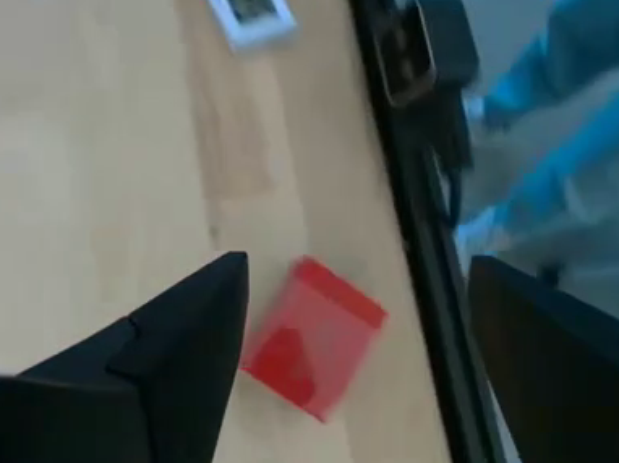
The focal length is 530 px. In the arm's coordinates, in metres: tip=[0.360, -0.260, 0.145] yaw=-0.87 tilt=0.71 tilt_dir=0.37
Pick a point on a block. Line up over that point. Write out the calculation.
Block: at (307, 339)
Where the gripper would land: (247, 319)
Error right in the image ≈ 0.021 m
Error up in the image ≈ -0.010 m
Image right, in the arm's axes = (cos(yaw), sin(yaw)) = (cos(-0.87), sin(-0.87)) = (0.645, -0.764)
Image up, in the arm's axes = (-sin(yaw), cos(yaw)) = (0.764, 0.645)
Move = error right × image right + error up × image up = 0.021 × (0.645, -0.764) + (-0.010) × (0.764, 0.645) = (0.006, -0.022) m
New position = tip + move = (0.360, -0.260) + (0.006, -0.022) = (0.366, -0.282) m
Distance to move = √(0.006² + (-0.022)²) = 0.023 m
Lined up before moving (within 0.02 m)? 0.023 ≥ 0.02, so no
